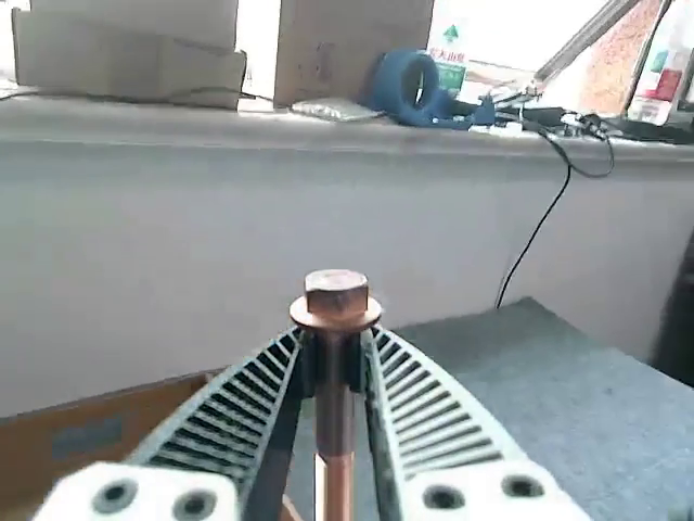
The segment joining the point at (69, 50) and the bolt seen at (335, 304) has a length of 0.389 metres.
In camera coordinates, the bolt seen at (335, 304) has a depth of 0.106 metres.
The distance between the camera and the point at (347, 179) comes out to 0.554 metres.
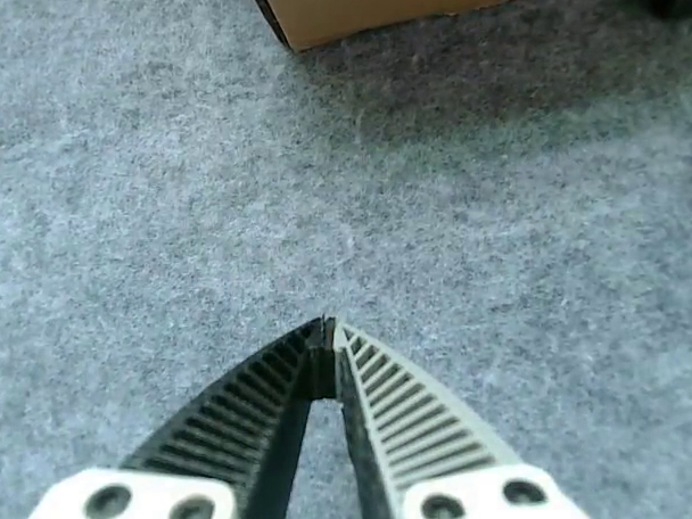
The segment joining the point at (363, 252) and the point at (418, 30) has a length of 0.066 metres.
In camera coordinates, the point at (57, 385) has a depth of 0.143 metres.
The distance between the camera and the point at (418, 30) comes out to 0.146 metres.
